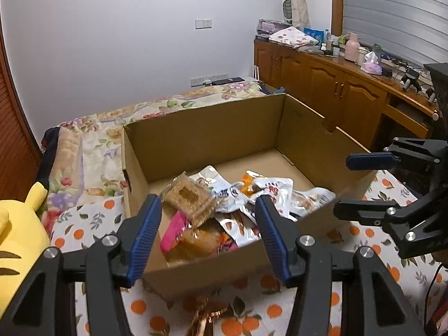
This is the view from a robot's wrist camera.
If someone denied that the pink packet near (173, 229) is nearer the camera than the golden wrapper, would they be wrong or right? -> right
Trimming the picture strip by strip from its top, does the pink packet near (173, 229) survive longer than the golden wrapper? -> no
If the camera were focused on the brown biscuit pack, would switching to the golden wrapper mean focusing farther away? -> no
